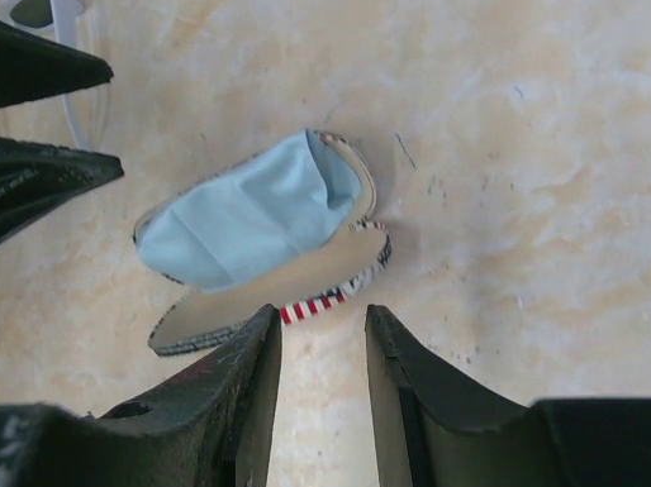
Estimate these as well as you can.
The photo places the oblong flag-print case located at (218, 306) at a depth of 29.9 centimeters.
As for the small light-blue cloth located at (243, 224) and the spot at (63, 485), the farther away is the small light-blue cloth located at (243, 224).
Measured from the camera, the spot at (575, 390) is 22.8 centimeters away.
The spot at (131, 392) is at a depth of 36.5 centimeters.
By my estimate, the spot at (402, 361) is 9.7 centimeters from the camera.
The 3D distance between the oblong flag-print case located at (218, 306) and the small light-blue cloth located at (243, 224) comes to 5.4 centimeters.
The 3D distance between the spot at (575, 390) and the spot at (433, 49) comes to 19.4 centimeters.
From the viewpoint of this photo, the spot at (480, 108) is 26.2 centimeters away.
